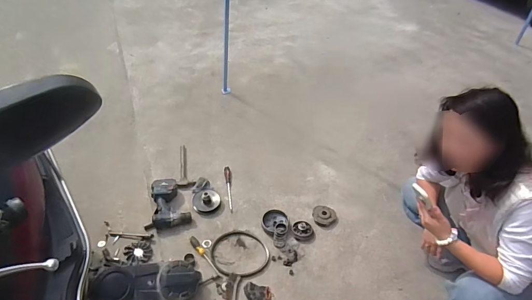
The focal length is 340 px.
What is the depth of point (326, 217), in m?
1.60
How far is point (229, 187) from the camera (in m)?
1.72
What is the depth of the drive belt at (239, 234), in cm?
147.4
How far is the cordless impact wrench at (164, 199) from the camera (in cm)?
158.3
